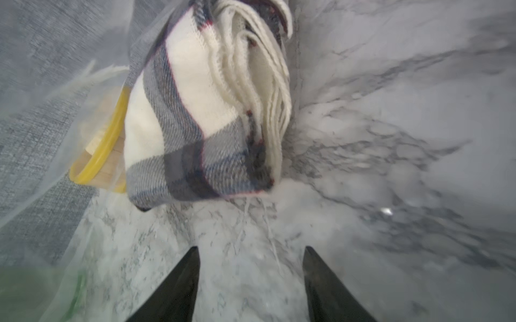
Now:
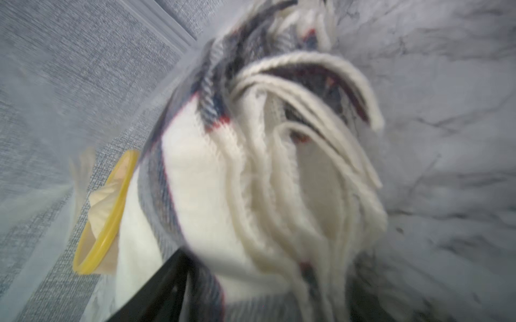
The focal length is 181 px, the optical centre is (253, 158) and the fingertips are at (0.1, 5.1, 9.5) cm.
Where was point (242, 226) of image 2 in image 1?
[216, 76]
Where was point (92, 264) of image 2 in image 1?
[90, 174]
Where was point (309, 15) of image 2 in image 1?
out of view
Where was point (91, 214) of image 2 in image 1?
[89, 135]
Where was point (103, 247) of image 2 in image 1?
[101, 157]
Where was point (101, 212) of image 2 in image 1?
[99, 132]
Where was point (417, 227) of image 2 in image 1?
[318, 108]
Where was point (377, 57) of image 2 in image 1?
[320, 12]
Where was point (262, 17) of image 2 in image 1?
out of view
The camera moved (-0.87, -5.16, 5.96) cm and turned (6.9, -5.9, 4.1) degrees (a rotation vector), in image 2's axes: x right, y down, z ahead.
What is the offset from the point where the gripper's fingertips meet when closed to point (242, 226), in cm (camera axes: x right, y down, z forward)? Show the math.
Same point in image 1: (216, 76)
Lens distortion: small, but non-square pixels can throw off triangulation
Depth ≈ 6.2 cm
Right of the camera = (x − centre x) × depth / focal length = (242 − 253) × 6.2 / 181 = -0.4 cm
Down from the camera = (y − centre y) × depth / focal length = (226 − 158) × 6.2 / 181 = 2.3 cm
Offset = (right, down, depth) − fingertips = (-0.4, 2.3, 6.2) − (0.1, 5.1, 9.5) = (-0.5, -2.8, -3.3) cm
Between the fingers? no
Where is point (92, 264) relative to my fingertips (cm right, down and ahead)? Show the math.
Same point in image 1: (90, 174)
Lens distortion: small, but non-square pixels can throw off triangulation
Depth ≈ 19.8 cm
Right of the camera ≈ -17.6 cm
Down from the camera ≈ 10.9 cm
Offset = (right, down, depth) − fingertips = (-17.6, 10.9, 19.8) − (0.1, 5.1, 9.5) = (-17.7, 5.8, 10.3) cm
Between the fingers? no
